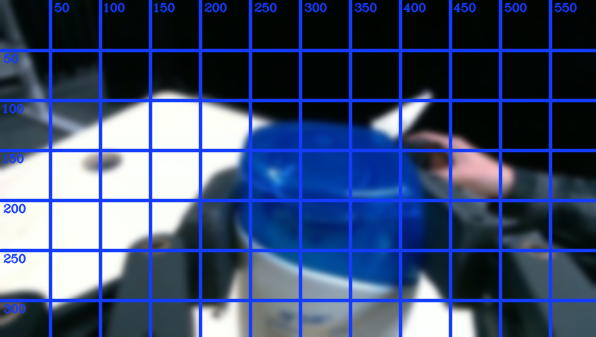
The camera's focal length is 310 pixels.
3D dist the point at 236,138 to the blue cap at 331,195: 49 cm
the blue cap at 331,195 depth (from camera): 7 cm
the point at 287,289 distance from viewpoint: 7 cm
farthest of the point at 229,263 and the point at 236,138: The point at 236,138
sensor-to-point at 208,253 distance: 7 cm
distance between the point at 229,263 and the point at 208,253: 1 cm
